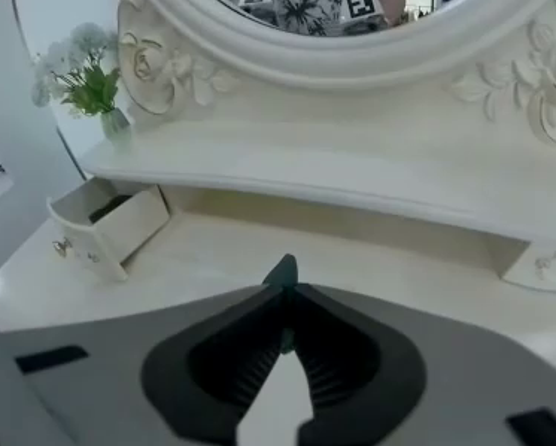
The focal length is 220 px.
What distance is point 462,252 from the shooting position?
0.201 m

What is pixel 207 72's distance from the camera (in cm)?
23.6

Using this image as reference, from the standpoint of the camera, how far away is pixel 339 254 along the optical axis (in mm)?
231

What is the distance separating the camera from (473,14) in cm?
9.8

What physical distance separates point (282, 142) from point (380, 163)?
10.3 cm

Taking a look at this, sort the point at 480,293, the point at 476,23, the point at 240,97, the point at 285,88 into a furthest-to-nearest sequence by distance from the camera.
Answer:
the point at 240,97, the point at 285,88, the point at 480,293, the point at 476,23

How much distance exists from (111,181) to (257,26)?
31.2 cm

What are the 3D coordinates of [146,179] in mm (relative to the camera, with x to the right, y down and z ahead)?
(-142, -42, 222)

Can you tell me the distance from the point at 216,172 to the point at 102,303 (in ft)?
0.655

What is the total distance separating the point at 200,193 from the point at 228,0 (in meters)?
0.255

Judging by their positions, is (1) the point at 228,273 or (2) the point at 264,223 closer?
(1) the point at 228,273

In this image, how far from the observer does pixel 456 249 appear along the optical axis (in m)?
0.205

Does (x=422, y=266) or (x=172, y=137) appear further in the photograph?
(x=172, y=137)

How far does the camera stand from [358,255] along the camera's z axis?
0.742ft

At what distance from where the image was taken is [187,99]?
10.94 inches

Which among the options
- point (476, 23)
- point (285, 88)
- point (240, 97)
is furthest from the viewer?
point (240, 97)

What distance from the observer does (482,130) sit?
171 mm

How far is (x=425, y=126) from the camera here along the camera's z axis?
0.633ft

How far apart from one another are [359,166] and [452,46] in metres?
0.139

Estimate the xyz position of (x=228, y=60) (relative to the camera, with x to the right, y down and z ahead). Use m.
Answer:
(-0.058, -0.178, 0.206)

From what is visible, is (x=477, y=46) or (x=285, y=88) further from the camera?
(x=285, y=88)

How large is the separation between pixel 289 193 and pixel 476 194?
0.485ft

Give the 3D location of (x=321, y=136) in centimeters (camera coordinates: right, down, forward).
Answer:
(4.7, -9.1, 22.5)
